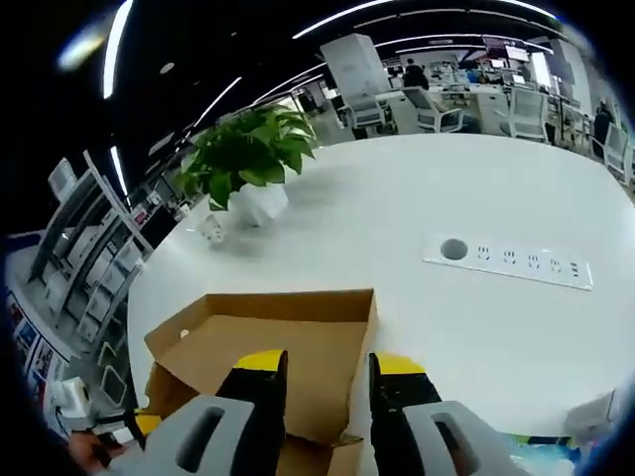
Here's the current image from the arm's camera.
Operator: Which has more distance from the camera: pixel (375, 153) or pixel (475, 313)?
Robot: Pixel (375, 153)
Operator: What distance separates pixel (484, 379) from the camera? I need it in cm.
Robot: 13.8 centimetres
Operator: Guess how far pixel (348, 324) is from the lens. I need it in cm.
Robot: 23.8 centimetres
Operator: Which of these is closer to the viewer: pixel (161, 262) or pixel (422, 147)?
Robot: Pixel (422, 147)
